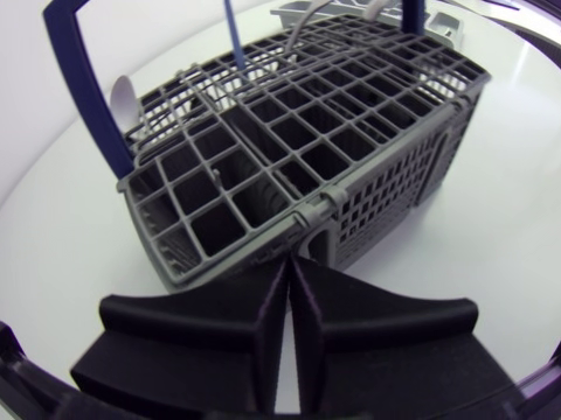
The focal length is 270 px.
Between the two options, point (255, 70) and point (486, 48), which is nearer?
point (255, 70)

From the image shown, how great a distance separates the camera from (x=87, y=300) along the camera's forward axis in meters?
0.208

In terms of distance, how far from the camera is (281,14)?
404 mm

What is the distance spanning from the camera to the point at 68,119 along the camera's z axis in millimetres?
426

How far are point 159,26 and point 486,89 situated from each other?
70.4 centimetres

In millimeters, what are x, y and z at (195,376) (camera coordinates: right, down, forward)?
(-13, 25, 33)

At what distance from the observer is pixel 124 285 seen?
0.700 feet

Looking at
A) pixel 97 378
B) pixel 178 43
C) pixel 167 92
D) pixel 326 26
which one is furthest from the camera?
pixel 178 43

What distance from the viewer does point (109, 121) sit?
0.305 feet

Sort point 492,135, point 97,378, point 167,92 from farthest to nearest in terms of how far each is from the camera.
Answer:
point 492,135 → point 167,92 → point 97,378

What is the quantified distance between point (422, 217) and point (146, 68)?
2.013 feet

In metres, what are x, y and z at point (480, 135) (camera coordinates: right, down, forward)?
(0.238, -0.084, 0.240)

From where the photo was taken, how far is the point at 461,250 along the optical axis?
181 mm

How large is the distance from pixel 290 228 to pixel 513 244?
222 millimetres

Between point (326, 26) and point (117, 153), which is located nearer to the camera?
point (117, 153)

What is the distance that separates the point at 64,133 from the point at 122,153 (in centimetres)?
52.1

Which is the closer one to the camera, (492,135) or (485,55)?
(492,135)

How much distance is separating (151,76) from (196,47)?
0.418ft

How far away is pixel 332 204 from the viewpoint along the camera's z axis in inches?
3.82

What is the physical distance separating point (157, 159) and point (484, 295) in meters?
0.243

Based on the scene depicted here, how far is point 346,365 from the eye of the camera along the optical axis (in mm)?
36

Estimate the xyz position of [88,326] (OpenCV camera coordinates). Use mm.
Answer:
(-190, 119, 192)

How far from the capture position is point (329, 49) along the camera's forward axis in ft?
0.515
